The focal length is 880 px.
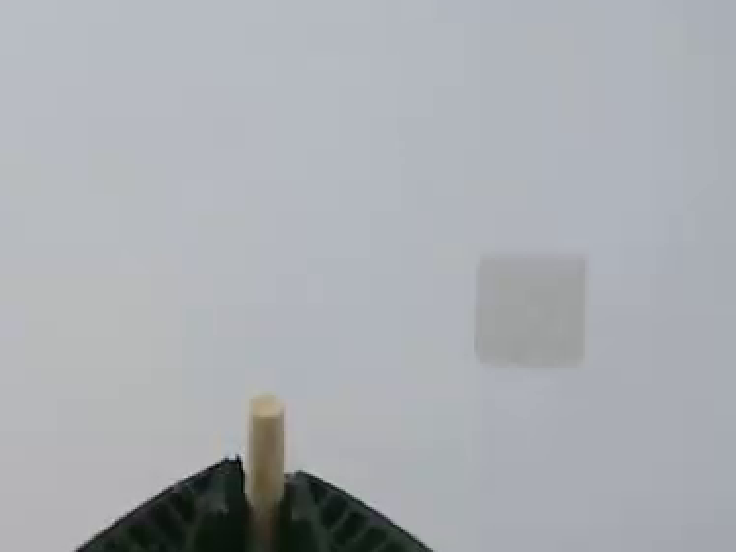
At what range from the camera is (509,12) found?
44.1 centimetres

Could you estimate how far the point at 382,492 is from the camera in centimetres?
47.0

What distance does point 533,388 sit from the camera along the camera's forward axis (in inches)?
17.72

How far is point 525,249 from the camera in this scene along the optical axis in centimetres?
44.6

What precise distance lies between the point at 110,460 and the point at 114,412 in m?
0.029

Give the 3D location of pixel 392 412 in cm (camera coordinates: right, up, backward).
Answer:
(1.3, -7.2, -46.7)

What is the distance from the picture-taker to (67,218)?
0.502 metres

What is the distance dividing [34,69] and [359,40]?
0.625 feet

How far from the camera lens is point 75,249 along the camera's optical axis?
0.502 metres

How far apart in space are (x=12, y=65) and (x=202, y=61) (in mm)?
117

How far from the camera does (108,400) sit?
1.653 ft

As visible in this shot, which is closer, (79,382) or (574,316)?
(574,316)

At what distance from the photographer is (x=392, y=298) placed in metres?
0.463

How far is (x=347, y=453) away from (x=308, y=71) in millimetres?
204

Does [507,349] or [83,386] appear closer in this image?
[507,349]

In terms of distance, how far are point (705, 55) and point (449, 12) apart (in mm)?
122

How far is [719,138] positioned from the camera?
422 millimetres

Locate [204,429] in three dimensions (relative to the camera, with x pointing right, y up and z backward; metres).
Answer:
(-0.093, -0.087, -0.494)

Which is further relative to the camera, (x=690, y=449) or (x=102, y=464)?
(x=102, y=464)

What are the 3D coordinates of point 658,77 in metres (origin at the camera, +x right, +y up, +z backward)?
(0.136, 0.093, -0.427)

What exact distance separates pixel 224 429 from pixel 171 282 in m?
0.088
